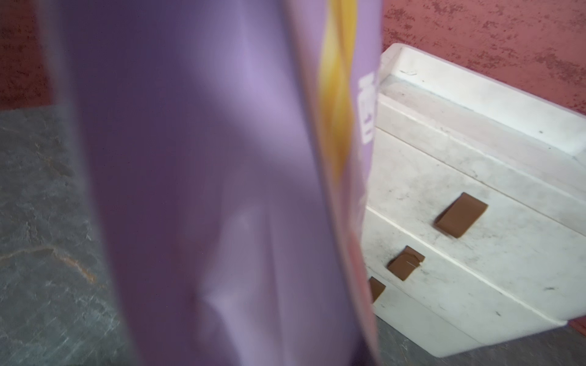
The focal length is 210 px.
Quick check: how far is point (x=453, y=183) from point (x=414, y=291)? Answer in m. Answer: Approximately 0.141 metres.
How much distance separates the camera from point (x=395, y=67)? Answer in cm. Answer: 30.3 centimetres or so.
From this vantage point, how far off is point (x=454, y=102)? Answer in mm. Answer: Point (x=454, y=102) sits about 291 millimetres away.
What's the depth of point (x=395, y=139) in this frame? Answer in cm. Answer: Approximately 18.3 centimetres.
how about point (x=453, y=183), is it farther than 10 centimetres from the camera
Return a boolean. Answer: true
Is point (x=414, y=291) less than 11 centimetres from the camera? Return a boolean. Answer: false
